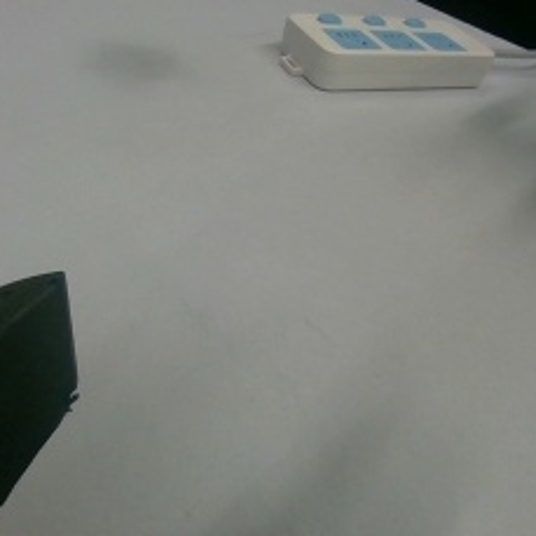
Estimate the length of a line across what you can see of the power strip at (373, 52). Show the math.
Physical size ≈ 16.9 cm
Opposite edges: (282, 52), (492, 52)
Apparent size = 492 − 282 = 210 px
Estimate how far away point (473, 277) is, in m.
0.246
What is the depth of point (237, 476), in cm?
15.5
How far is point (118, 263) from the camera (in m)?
0.205
